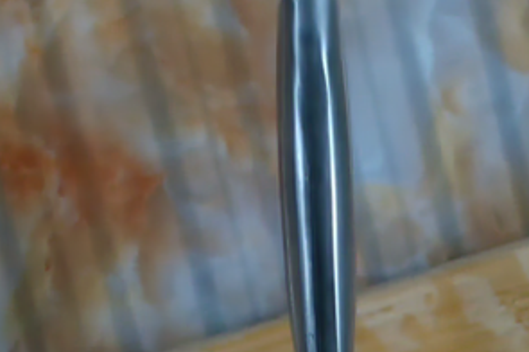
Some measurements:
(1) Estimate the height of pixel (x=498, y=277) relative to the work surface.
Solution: 1.7 centimetres
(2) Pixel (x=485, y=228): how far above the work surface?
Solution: 0.0 centimetres
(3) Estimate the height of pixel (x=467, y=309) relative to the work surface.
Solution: 1.7 centimetres
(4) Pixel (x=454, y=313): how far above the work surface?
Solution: 1.7 centimetres
